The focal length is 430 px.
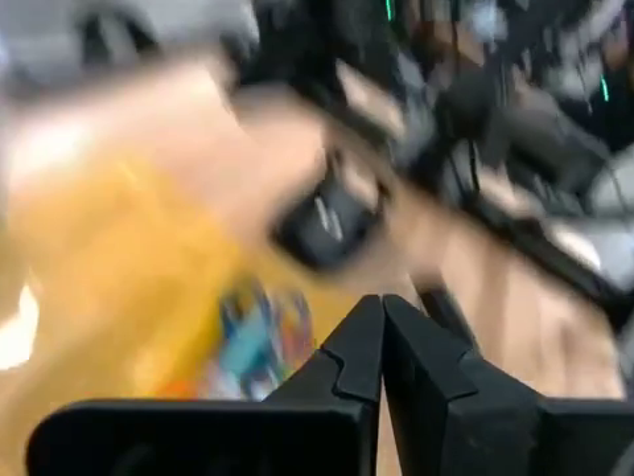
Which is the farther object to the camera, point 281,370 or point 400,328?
point 281,370

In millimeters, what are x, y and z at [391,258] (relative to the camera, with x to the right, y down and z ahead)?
(91, 25, 513)

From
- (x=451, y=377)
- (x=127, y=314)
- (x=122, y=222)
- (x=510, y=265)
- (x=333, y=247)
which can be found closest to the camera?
(x=451, y=377)

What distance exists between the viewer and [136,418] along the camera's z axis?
3.5 centimetres

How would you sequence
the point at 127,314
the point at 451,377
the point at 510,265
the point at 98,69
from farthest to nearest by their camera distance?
the point at 510,265, the point at 98,69, the point at 127,314, the point at 451,377

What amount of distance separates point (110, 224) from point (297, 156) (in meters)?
0.265

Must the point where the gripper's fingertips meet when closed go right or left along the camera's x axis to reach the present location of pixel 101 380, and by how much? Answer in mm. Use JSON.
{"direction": "left", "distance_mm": 166}

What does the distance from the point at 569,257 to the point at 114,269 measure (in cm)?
64.4

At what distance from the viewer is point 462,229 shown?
0.627m

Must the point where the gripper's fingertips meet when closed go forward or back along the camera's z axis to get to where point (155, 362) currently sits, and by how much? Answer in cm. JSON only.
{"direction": "forward", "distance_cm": 21.6}

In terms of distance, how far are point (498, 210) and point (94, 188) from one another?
1.763 feet

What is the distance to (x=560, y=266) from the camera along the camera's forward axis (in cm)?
63.7

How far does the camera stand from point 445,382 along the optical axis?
0.062 m

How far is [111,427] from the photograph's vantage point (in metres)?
0.035

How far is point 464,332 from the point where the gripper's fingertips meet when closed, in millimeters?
323

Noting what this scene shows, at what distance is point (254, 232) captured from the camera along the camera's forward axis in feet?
1.496

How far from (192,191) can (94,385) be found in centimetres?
22.0

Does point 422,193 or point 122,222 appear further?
point 422,193

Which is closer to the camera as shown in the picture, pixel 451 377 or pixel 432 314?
pixel 451 377

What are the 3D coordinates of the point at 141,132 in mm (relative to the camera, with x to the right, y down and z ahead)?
(-194, -117, 491)

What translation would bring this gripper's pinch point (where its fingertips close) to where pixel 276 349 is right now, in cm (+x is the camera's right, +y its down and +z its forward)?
(-5.2, 7.5, 25.9)

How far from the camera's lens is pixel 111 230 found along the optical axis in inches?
15.27

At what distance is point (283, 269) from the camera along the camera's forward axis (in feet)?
1.423

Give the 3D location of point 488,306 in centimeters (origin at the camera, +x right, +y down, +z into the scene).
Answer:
(21.6, 8.6, 52.4)

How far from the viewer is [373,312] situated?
91mm

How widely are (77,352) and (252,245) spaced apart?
0.598ft

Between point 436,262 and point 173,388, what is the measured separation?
0.355 metres
